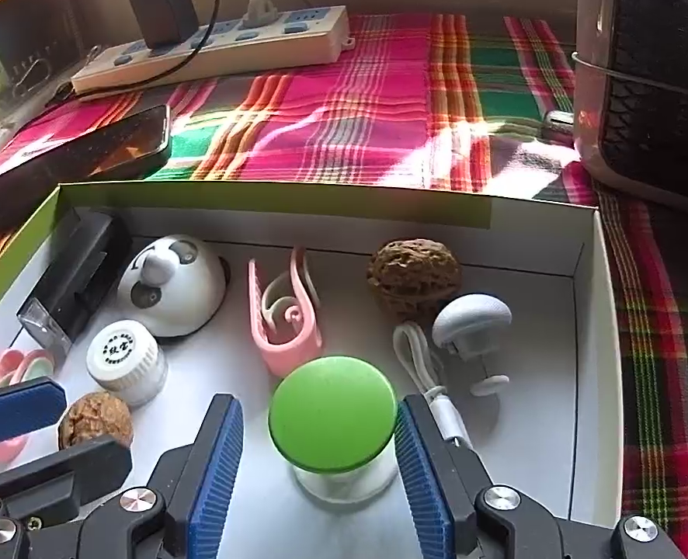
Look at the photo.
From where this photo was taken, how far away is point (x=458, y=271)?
About 6.0 in.

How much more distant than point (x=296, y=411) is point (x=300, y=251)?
About 2.5 in.

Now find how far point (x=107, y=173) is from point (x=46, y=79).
About 13.7 in.

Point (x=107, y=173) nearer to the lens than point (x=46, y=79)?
Yes.

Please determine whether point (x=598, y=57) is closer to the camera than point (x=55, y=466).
No.

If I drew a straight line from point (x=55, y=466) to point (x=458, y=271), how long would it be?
About 5.3 in.

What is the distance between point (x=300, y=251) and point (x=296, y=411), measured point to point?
About 3.0 in.

